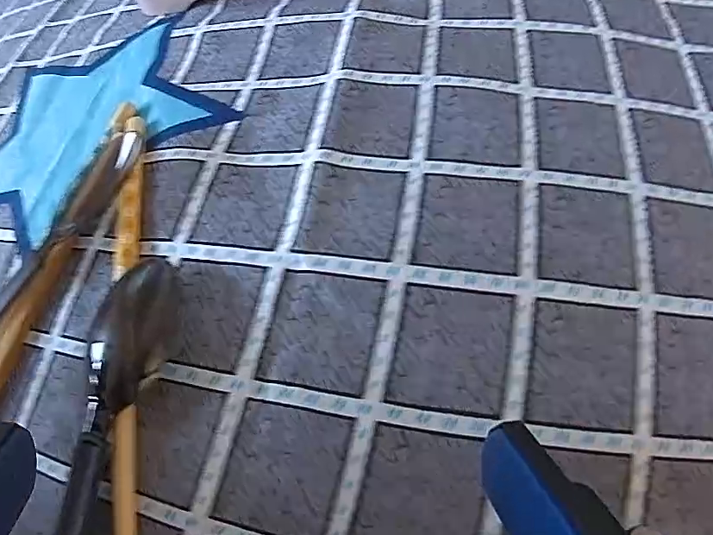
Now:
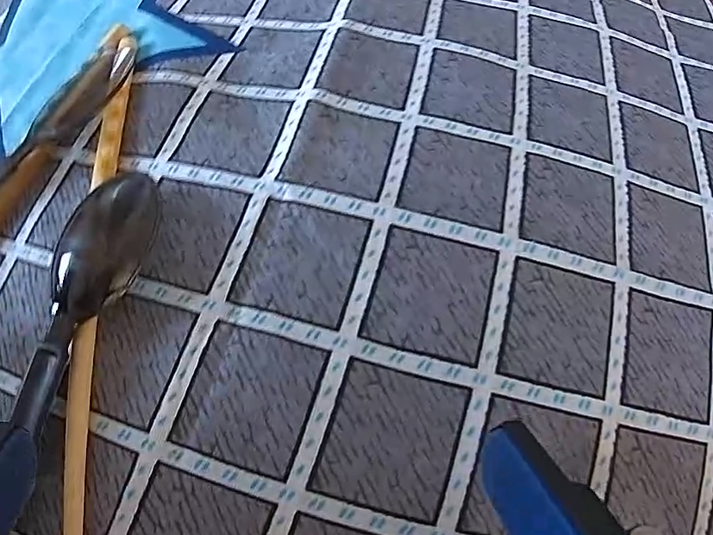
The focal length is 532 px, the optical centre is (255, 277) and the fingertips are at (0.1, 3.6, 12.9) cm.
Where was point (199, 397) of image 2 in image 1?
[235, 474]
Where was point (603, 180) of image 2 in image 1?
[619, 200]
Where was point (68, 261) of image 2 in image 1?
[101, 350]
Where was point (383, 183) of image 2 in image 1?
[394, 239]
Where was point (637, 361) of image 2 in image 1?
[667, 388]
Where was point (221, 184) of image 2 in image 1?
[238, 260]
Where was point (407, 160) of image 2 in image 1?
[418, 212]
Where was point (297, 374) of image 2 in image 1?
[325, 444]
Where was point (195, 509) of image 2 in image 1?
out of view
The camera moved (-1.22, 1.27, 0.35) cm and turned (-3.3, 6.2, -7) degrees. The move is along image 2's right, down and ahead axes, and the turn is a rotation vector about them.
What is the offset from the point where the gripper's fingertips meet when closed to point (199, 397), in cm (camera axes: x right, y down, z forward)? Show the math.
Match in image 1: (235, 474)
Lens distortion: small
With the camera's turn undone = (235, 474) rotated by (3.3, -6.2, 7) degrees = (156, 435)
Disparity in x = 156 - 199 = -43 px
Pixels from centre = 156 - 255 = -99 px
Depth = (focal length * move right - pixels from centre * move ahead) / disparity = (532 * (-1.22) - (-99) * 0.35) / (-43) = (-649.04 - (-34.65)) / (-43) = -614.39 / (-43) = 14.3 cm
Right of the camera = (x - centre x) * depth / focal length = (199 - 255) * 14.3 / 532 = -1.5 cm
Down from the camera = (y - centre y) * depth / focal length = (397 - 277) * 14.3 / 532 = 3.2 cm
Offset = (right, down, depth) - fingertips = (-1.5, 3.2, 14.3) - (0.1, 3.6, 12.9) = (-1.6, -0.4, 1.4) cm
Between the fingers? maybe
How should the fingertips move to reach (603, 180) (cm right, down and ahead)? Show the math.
Match in image 1: (619, 200)
Lens distortion: significant, but it mostly cancels in the depth
With the camera's turn undone = (619, 200) rotated by (3.3, -6.2, 7) degrees = (550, 214)
Disparity in x = 550 - 603 = -53 px
Pixels from centre = 550 - 255 = 295 px
Depth = (focal length * move right - pixels from centre * move ahead) / disparity = (532 * (-1.22) - 295 * 0.35) / (-53) = (-649.04 - 103.25) / (-53) = -752.29 / (-53) = 14.2 cm
Right of the camera: about 11.1 cm
Down from the camera: about -3.1 cm
Offset = (right, down, depth) - fingertips = (11.1, -3.1, 14.2) - (0.1, 3.6, 12.9) = (11.0, -6.7, 1.3) cm
Between the fingers? no
